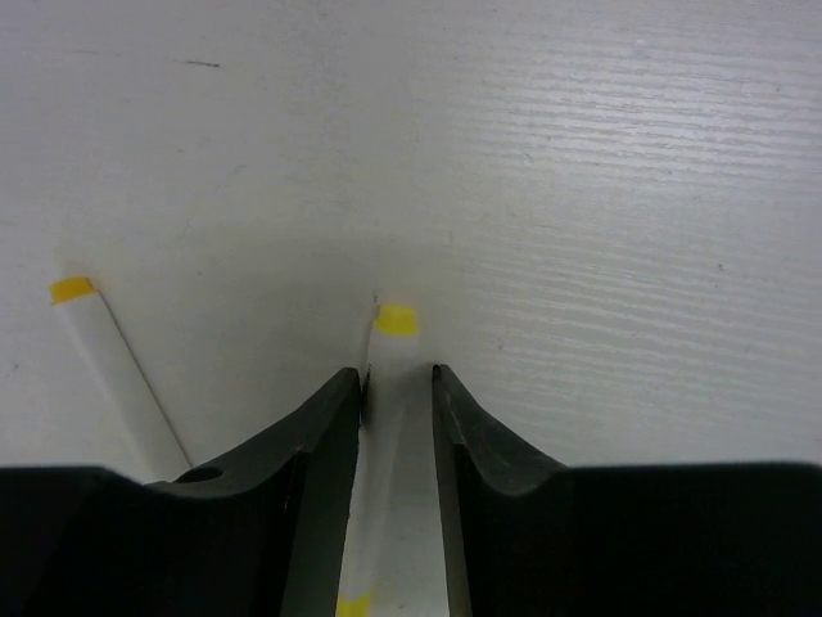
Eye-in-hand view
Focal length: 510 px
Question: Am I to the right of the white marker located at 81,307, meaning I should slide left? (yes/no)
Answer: yes

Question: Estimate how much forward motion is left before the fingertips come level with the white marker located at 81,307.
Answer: approximately 1.8 centimetres

